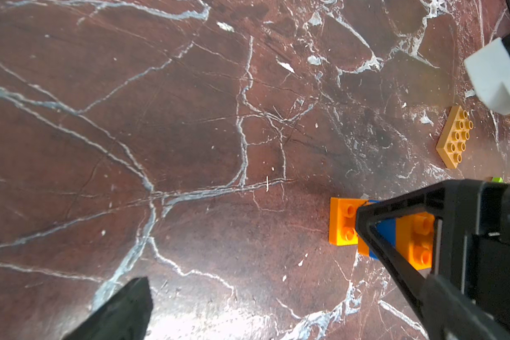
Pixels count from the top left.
Q: If depth keying removed only the more distant of the orange brick seen at <455, 137> and the bricks, would the bricks disappear from the picture?
A: No
Q: If a function returns true when its first argument is farther from the camera, does `check(the bricks, the orange brick seen at <455, 137>)` return true?
A: No
Q: If you stood behind the camera looking the way it points, which hand would be on the side of the bricks: left or right?
A: Right
Q: Which is nearer the right edge of the frame, the bricks or the orange brick seen at <455, 137>?
A: The orange brick
Q: Reading the image line by line, starting at the top like a page of text, which of the bricks or the orange brick seen at <455, 137> comes later?
A: The bricks
